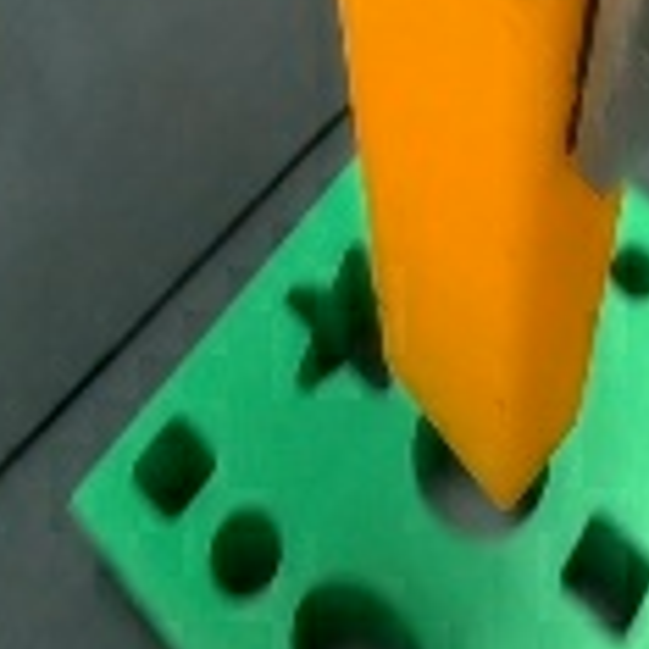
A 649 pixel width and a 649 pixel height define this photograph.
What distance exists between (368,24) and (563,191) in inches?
1.57

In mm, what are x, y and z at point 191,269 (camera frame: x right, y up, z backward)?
(-65, 21, -441)

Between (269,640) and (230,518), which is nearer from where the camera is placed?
(269,640)

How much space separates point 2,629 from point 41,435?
6.5 centimetres

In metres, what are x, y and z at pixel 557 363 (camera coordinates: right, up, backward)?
(0.052, -0.007, -0.190)

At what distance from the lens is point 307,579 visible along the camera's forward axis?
1.067 ft

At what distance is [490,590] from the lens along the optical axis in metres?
0.315

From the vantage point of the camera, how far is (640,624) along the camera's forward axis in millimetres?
304

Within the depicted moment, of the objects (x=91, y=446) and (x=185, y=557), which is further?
(x=91, y=446)

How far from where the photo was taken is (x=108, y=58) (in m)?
0.413

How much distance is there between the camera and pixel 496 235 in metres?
0.148

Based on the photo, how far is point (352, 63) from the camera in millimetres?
162

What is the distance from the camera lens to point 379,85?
0.158 meters

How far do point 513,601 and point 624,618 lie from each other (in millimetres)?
65

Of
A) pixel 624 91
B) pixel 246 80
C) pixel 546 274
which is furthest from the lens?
pixel 246 80

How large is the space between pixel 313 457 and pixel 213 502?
0.039 metres

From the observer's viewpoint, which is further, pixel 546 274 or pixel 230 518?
pixel 230 518

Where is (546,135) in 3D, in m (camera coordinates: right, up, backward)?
(0.033, 0.021, -0.126)

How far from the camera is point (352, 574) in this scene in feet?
1.063

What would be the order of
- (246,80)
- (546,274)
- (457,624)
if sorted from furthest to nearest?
1. (246,80)
2. (457,624)
3. (546,274)

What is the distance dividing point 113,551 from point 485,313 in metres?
0.210

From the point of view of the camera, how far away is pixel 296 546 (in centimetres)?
33.1

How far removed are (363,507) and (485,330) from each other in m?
0.167
